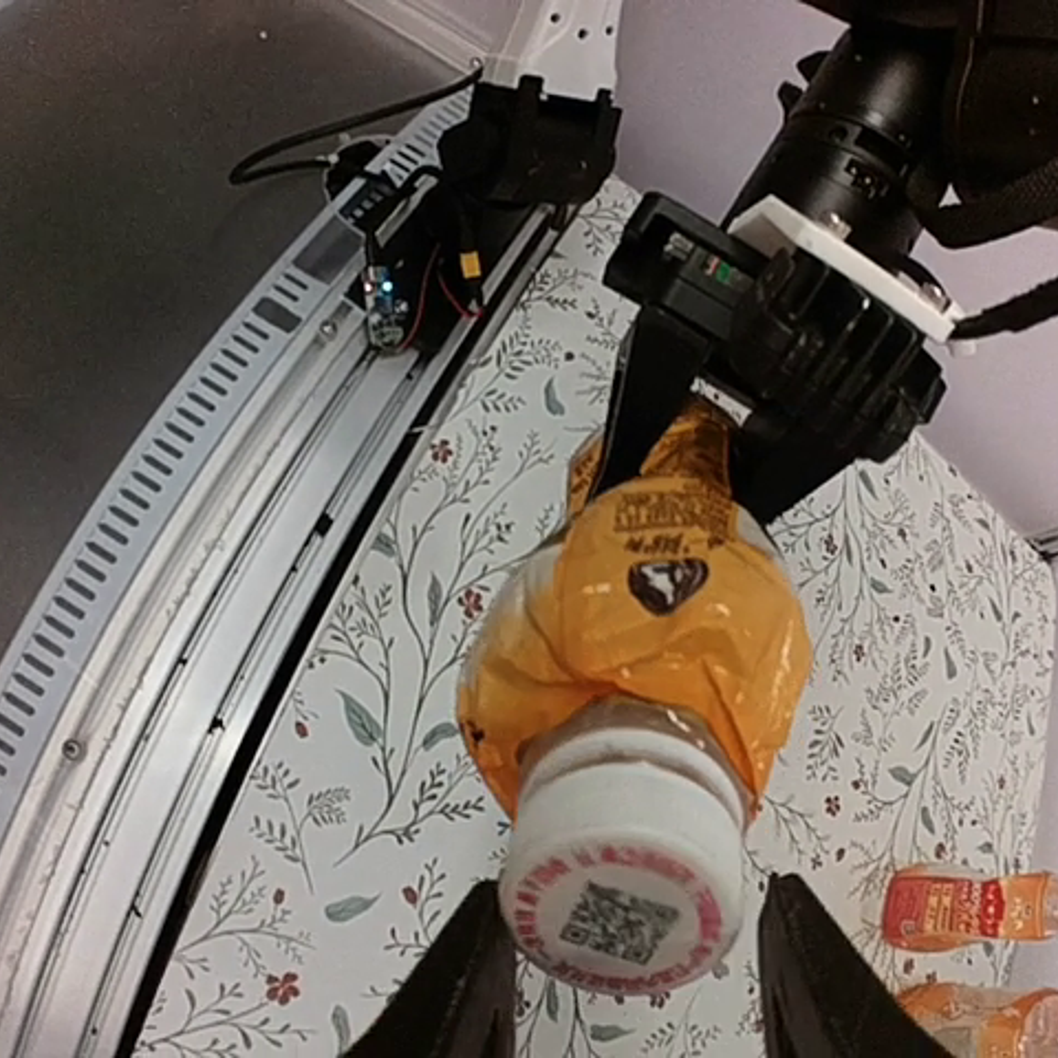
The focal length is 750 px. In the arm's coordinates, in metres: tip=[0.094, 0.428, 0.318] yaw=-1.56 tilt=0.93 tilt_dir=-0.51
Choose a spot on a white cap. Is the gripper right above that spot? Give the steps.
White cap: at (620, 880)
Spot straight below the gripper: (637, 909)
Gap right in the image ≈ -0.012 m
Gap up in the image ≈ 0.007 m
Image right, in the arm's axes = (cos(yaw), sin(yaw)) = (cos(-1.56), sin(-1.56)) = (0.011, -1.000)
Image up, in the arm's axes = (-sin(yaw), cos(yaw)) = (1.000, 0.011)
Move = gap right × image right + gap up × image up = -0.012 × (0.011, -1.000) + 0.007 × (1.000, 0.011) = (0.007, 0.012) m
Goal = tip + move = (0.094, 0.428) + (0.007, 0.012) = (0.101, 0.440) m
Distance to move = √(0.007² + 0.012²) = 0.014 m
Lined up (within 0.02 m)? 0.014 < 0.02, so yes
